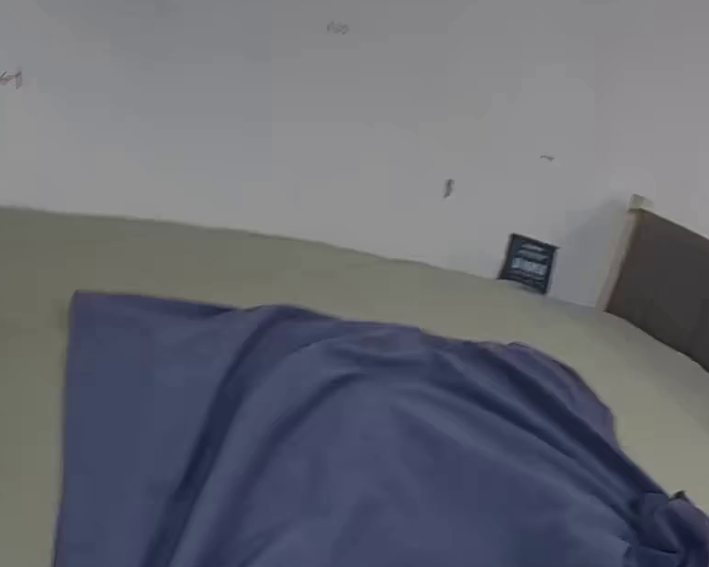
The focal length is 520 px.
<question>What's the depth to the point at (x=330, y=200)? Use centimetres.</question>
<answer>approx. 117.3 centimetres</answer>
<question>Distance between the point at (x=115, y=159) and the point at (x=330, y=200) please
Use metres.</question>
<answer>approx. 0.469 metres</answer>
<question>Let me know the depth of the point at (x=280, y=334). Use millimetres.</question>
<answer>approx. 537 millimetres</answer>
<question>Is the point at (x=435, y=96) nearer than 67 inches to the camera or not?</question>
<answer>yes</answer>
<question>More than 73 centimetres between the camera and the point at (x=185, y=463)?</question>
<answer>no</answer>
